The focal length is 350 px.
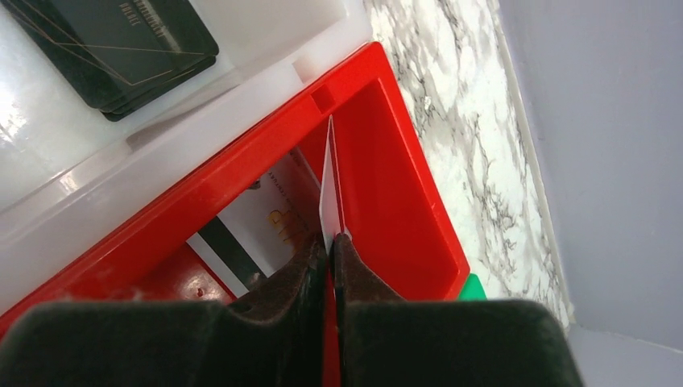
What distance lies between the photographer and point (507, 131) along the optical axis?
0.38 metres

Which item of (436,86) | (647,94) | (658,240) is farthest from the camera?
(658,240)

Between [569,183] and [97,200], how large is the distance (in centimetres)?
50.6

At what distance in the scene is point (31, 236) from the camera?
0.06m

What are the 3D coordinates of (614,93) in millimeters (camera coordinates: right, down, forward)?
(276, -103, 351)

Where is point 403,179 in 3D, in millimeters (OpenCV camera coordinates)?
(25, -7, 144)

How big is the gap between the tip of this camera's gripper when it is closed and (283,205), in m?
0.04

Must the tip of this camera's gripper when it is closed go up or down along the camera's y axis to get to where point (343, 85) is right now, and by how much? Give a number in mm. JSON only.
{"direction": "up", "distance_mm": 53}

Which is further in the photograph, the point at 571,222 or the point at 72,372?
the point at 571,222

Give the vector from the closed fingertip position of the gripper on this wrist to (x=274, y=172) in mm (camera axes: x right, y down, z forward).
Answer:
(-28, -30, 21)

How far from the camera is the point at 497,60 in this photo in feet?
1.16

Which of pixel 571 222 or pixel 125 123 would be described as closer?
pixel 125 123

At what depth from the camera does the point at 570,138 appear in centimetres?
40.7

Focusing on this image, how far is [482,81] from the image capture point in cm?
33.4

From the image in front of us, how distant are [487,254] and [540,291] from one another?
0.601ft

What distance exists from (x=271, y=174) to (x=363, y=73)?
7.4cm

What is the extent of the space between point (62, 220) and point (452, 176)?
0.28 meters

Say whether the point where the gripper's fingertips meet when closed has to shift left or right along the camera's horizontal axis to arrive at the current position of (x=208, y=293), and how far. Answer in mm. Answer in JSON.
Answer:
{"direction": "left", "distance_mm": 53}

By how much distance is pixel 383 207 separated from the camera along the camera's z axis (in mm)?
161

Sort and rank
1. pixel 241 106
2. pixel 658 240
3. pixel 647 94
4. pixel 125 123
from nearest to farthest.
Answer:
pixel 241 106 → pixel 125 123 → pixel 647 94 → pixel 658 240

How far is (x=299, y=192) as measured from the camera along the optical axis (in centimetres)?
18.1

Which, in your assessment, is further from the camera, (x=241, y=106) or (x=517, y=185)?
(x=517, y=185)

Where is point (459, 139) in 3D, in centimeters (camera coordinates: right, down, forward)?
(10.3, -4.9, 31.0)

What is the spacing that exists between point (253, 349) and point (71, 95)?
13.2cm

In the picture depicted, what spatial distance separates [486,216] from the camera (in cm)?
35.3

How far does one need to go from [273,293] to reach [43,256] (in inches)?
1.77

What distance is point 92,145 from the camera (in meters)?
0.13
